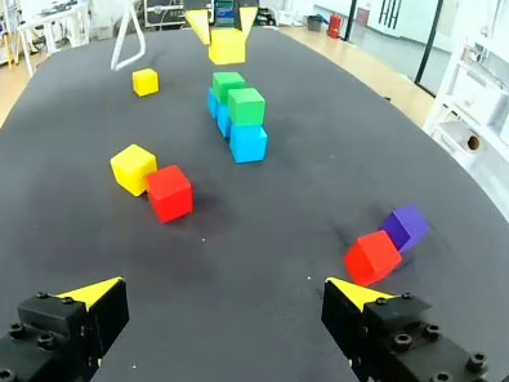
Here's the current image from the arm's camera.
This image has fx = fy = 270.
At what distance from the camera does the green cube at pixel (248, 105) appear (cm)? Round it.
approx. 25cm
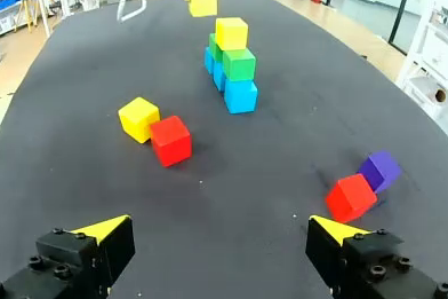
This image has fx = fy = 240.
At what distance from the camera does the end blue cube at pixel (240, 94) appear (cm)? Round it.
approx. 27cm
